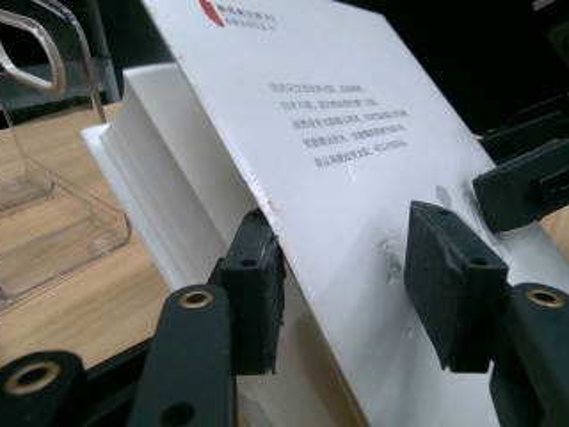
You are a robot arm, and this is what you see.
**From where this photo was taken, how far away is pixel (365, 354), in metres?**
0.082

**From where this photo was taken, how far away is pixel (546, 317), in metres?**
0.059

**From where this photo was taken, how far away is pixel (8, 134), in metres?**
0.420

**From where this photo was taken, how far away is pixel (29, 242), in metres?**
0.267

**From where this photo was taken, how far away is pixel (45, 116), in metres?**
0.265

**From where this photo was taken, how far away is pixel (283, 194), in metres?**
0.086

